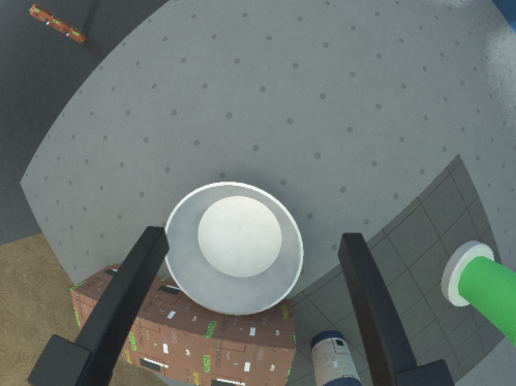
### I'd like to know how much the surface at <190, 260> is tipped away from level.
About 69 deg

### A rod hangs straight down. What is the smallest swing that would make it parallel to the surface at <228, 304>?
About 9 deg

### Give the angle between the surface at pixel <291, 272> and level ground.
About 78 deg

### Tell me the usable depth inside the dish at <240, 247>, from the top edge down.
About 4.8 centimetres

